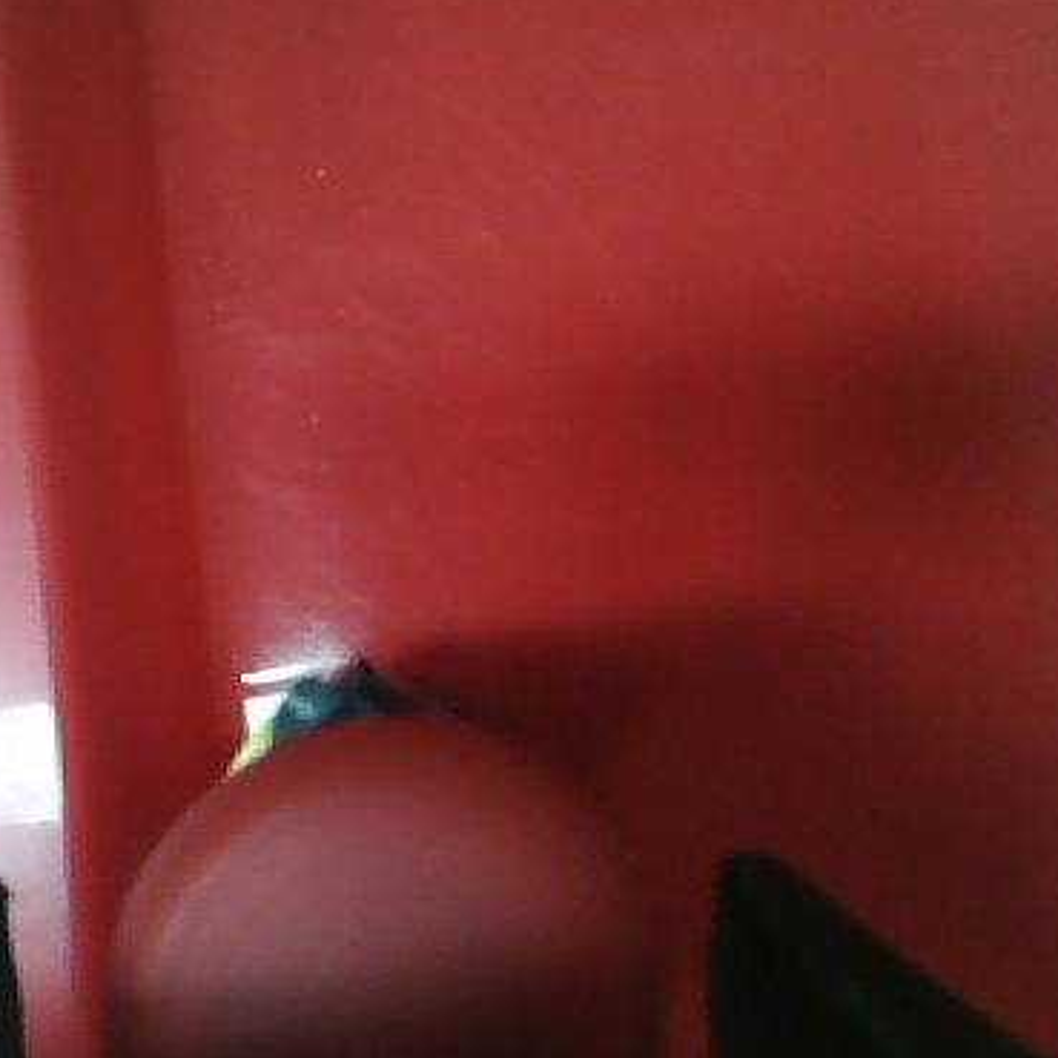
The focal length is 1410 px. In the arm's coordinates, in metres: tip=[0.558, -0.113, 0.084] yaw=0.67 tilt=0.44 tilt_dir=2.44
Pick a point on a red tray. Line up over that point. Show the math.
Red tray: at (732, 345)
Where the gripper would land: (394, 979)
Gap right in the image ≈ 0.037 m
Gap up in the image ≈ 0.064 m
Image right, in the arm's axes = (cos(yaw), sin(yaw)) = (cos(0.67), sin(0.67)) = (0.784, 0.621)
Image up, in the arm's axes = (-sin(yaw), cos(yaw)) = (-0.621, 0.784)
Move = gap right × image right + gap up × image up = 0.037 × (0.784, 0.621) + 0.064 × (-0.621, 0.784) = (-0.011, 0.073) m
New position = tip + move = (0.558, -0.113) + (-0.011, 0.073) = (0.547, -0.040) m
Length of the move = √((-0.011)² + 0.073²) = 0.074 m
Lined up to begin with (within 0.02 m)? 0.074 ≥ 0.02, so no
